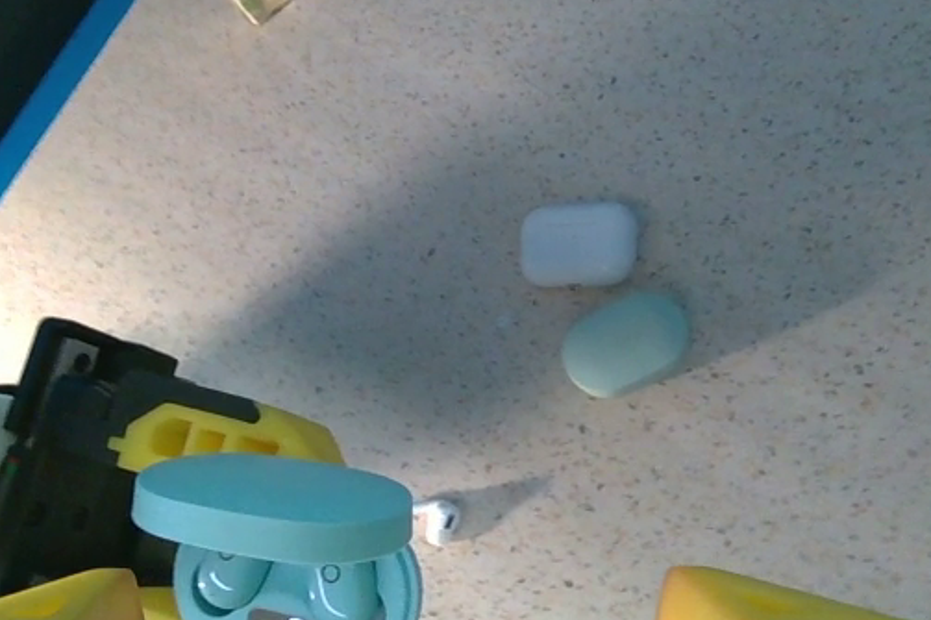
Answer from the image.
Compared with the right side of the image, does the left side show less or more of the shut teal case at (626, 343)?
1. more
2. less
2
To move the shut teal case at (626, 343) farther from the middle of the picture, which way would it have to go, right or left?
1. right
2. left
1
